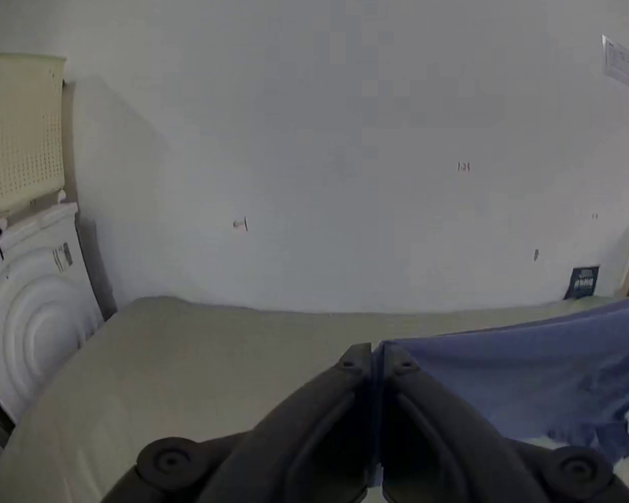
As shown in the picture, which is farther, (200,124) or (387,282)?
(387,282)

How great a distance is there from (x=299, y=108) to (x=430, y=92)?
356 millimetres

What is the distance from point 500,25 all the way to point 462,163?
0.459m

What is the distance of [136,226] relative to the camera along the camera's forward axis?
883 mm

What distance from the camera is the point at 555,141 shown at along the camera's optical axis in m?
0.638

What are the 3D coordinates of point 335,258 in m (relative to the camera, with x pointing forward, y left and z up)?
(0.849, -0.061, -0.020)

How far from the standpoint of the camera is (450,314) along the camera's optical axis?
2.780 feet

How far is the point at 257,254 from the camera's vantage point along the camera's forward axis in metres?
0.869

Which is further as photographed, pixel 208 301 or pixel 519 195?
pixel 208 301

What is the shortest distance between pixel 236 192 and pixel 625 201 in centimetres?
145.9

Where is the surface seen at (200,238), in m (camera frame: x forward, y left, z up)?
(0.871, 0.360, 0.036)

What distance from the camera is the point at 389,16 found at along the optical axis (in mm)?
573

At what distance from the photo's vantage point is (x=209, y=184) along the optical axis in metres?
0.804

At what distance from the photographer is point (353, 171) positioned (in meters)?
0.750

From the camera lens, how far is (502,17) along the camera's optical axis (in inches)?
20.29

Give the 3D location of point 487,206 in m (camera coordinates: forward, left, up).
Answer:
(0.746, -0.513, 0.131)

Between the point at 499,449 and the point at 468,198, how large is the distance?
832mm

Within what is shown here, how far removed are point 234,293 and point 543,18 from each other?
1.353m

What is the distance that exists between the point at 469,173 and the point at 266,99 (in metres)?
0.608

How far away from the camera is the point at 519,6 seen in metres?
0.487
